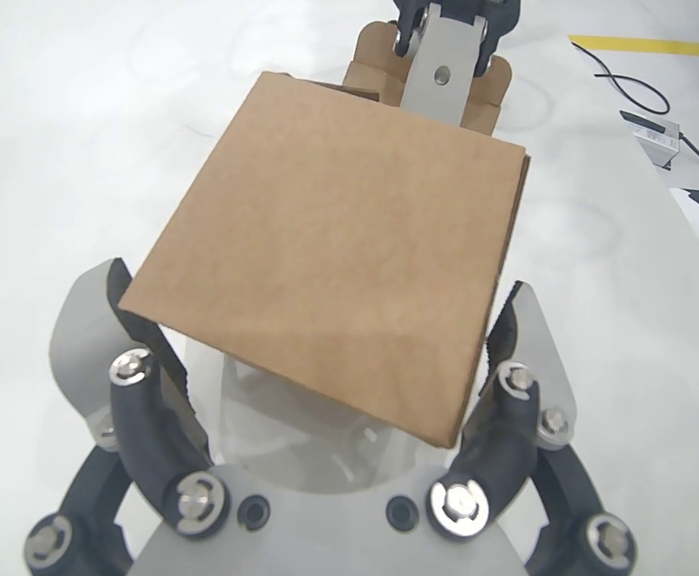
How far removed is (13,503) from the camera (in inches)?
4.68

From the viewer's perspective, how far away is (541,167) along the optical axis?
21.9cm

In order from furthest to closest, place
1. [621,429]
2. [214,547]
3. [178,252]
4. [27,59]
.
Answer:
1. [27,59]
2. [621,429]
3. [178,252]
4. [214,547]

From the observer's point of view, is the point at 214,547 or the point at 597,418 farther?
the point at 597,418

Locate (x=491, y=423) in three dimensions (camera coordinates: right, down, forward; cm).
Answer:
(3.1, 3.0, 7.8)

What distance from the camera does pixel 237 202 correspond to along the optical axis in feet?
0.298

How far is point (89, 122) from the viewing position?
0.205m

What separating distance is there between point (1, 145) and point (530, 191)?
331 mm

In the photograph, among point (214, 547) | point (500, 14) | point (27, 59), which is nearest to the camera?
point (214, 547)

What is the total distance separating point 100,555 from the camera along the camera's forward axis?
0.063 metres

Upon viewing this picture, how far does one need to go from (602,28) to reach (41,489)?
213.9 centimetres

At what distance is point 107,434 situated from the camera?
0.078 meters

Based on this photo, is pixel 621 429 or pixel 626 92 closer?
pixel 621 429

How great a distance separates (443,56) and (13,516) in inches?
8.77

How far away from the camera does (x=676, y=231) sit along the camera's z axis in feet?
0.675

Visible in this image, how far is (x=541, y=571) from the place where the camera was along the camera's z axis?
0.067 m

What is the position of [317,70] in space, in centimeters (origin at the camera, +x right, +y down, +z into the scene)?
(-2.3, -15.8, 24.2)

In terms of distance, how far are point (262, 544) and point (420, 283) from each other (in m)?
0.061

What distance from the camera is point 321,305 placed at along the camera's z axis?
83mm

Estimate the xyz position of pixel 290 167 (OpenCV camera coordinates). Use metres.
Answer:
(-0.017, -0.035, 0.098)

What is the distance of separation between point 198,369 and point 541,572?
131 millimetres

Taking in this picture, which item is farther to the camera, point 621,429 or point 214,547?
point 621,429

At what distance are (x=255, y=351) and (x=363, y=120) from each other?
0.254ft
